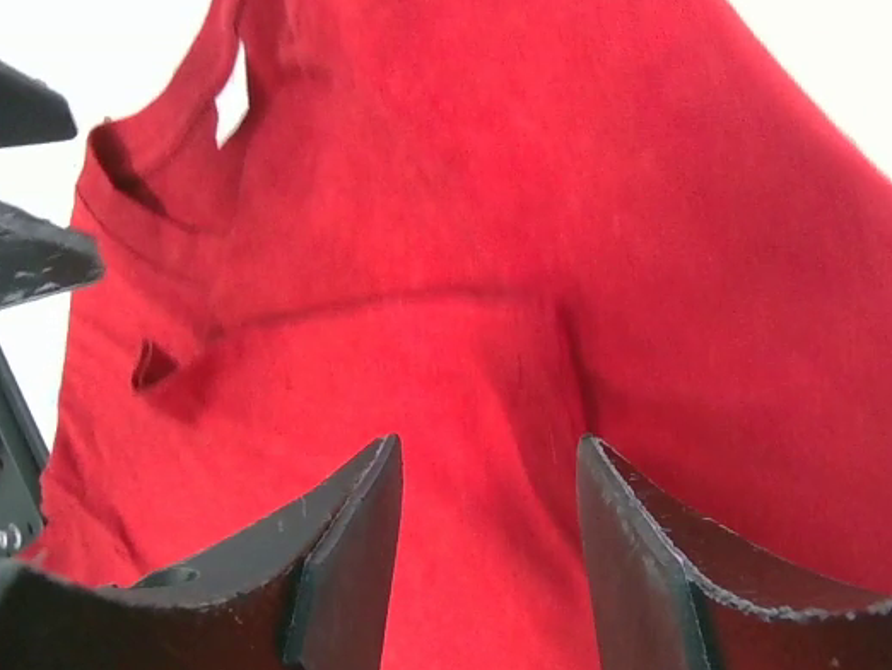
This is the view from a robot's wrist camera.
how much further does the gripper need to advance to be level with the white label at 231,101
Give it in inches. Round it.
5 in
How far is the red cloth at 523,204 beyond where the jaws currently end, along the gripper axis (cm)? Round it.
6 cm
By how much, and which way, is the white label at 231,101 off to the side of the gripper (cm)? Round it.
left by 9 cm
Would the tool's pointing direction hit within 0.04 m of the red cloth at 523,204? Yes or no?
yes
